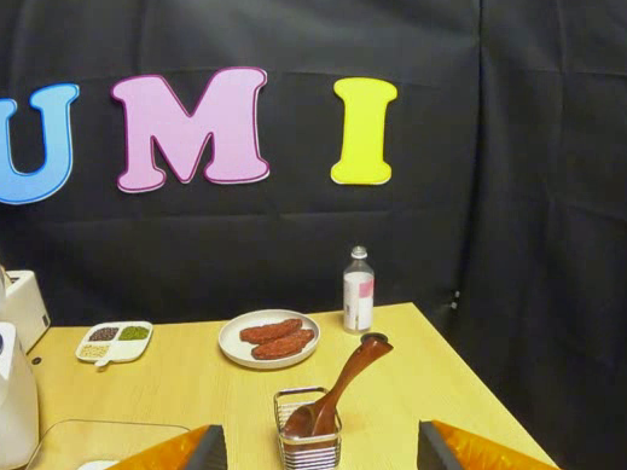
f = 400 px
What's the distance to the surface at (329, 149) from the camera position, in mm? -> That's 928 millimeters.
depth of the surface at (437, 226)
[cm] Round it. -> Looks like 105 centimeters.
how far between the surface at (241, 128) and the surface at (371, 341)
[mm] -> Roughly 660 millimeters in a straight line.
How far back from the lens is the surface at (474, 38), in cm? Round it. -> Somewhere near 95 centimeters.
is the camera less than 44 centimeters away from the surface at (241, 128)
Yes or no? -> No.
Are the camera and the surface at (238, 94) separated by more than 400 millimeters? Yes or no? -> Yes.
